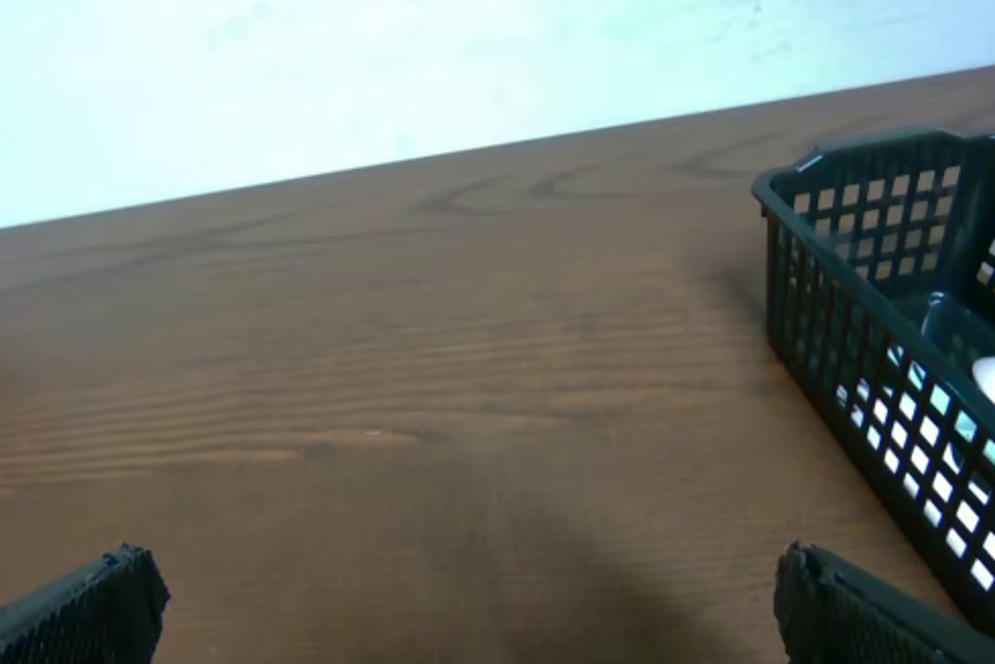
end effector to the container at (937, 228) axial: 25.0 cm
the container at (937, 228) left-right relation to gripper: right
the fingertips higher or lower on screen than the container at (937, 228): lower
